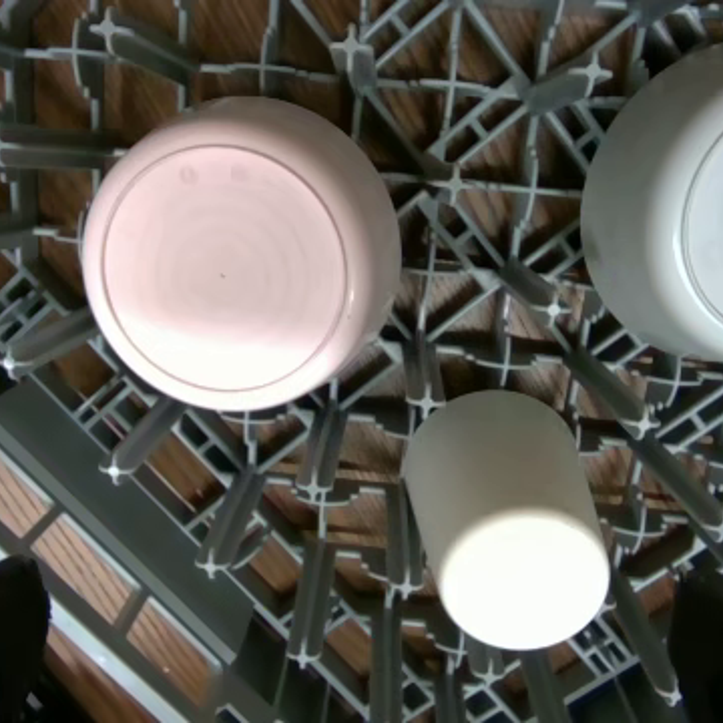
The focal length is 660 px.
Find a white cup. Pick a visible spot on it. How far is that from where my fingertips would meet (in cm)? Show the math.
Where the fingertips would meet: pixel (354, 595), depth ≈ 9.5 cm
White cup: pixel (501, 495), depth ≈ 21.6 cm
Forward = object depth - fingertip depth = 21.6 - 9.5 = 12.1 cm
Right of the fingertips ≈ 4.7 cm
Down from the fingertips ≈ 1.0 cm
Distance = sqrt(forward^2 + right^2 + down^2) = sqrt(12.1^2 + 4.7^2 + 1.0^2) = 13.0 cm
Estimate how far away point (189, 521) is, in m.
0.335
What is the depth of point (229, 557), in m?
0.257
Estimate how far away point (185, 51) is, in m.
0.264
